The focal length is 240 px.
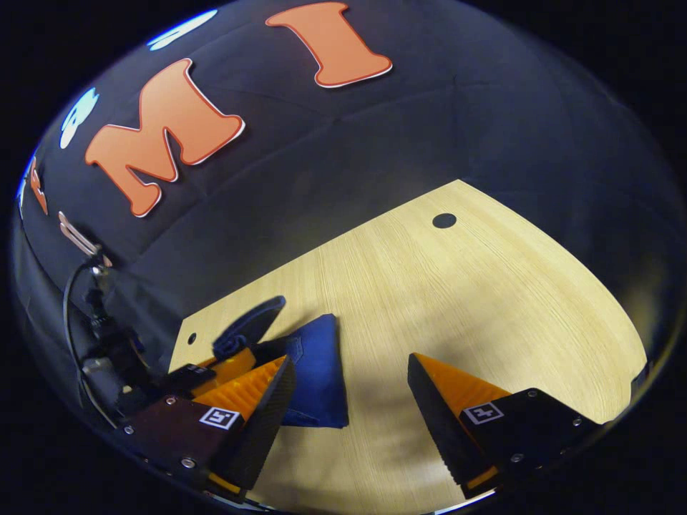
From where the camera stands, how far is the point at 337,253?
53.8 cm

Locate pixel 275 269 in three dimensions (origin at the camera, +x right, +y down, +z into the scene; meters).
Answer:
(-0.191, 0.037, 0.621)

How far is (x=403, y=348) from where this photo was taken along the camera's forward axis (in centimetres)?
30.3

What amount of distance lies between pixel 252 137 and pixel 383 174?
0.975 ft

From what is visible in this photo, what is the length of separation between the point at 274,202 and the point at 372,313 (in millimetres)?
338

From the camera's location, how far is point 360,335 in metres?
0.35

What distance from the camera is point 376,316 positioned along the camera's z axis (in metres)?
0.37

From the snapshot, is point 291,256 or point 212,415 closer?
point 212,415

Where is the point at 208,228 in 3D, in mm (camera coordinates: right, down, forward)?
(-329, -82, 487)

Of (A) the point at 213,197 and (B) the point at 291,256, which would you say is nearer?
(A) the point at 213,197

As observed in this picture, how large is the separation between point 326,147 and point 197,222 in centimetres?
36.0

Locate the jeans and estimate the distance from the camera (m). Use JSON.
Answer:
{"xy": [318, 368], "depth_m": 0.314}

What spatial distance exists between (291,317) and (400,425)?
32.0 centimetres

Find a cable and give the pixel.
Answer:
(67, 306)

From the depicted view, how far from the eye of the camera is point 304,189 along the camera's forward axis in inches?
18.74

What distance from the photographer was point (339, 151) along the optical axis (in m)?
0.43

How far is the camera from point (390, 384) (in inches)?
10.60

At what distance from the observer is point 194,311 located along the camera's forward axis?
684 mm

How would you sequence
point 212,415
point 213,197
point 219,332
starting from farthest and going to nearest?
point 219,332 > point 213,197 > point 212,415
